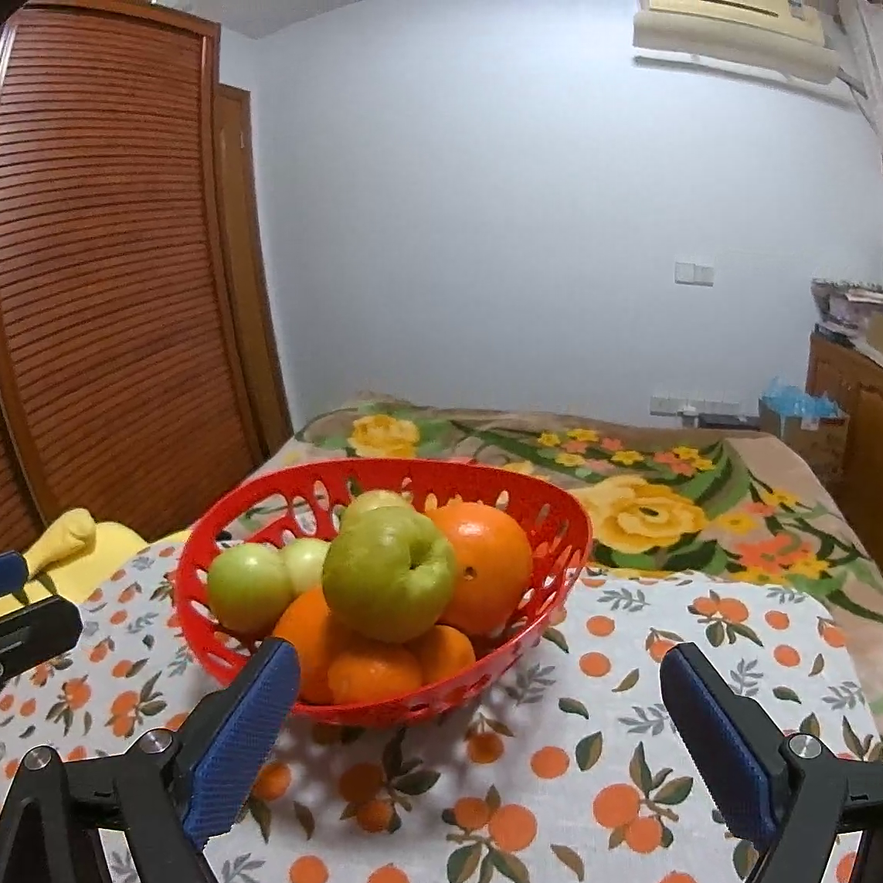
| the round green apple at (392, 568) width, estimated | 6 centimetres |
| depth at the wooden louvred wardrobe | 68 centimetres |
